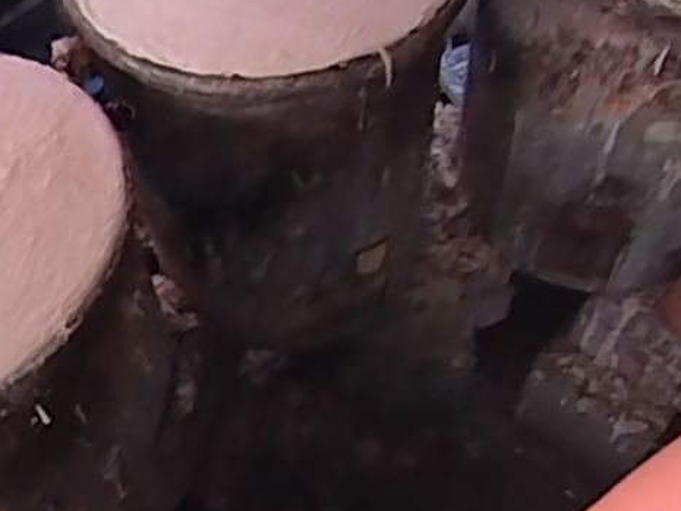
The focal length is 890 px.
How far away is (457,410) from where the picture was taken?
1.425 meters

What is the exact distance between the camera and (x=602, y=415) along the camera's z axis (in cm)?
125.7

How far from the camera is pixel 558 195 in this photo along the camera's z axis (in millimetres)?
1072

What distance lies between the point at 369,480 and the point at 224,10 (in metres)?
0.772

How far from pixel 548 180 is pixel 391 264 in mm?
209

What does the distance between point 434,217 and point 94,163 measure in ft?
2.086

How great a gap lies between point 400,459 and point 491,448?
0.141m

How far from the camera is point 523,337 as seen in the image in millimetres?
1369

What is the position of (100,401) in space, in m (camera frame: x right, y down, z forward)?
(-0.202, 0.123, 0.735)

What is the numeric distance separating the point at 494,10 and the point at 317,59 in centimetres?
29.8

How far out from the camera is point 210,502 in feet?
3.755

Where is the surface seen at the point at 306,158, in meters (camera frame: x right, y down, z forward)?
(-0.032, -0.092, 0.836)

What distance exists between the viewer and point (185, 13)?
0.774 meters

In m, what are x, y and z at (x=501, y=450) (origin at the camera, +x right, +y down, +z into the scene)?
(0.238, 0.290, 1.365)

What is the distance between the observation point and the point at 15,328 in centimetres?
60.3

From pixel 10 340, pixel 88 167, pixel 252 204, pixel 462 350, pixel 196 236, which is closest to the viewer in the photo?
pixel 10 340

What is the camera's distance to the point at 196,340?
1123mm

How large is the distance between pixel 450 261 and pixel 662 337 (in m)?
0.288

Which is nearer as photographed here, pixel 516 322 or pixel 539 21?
pixel 539 21

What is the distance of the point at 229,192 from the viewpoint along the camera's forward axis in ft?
2.846

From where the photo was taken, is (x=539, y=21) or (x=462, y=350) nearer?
(x=539, y=21)

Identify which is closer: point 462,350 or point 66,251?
point 66,251

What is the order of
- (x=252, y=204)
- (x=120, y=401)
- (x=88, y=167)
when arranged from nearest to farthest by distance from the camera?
(x=88, y=167) < (x=120, y=401) < (x=252, y=204)
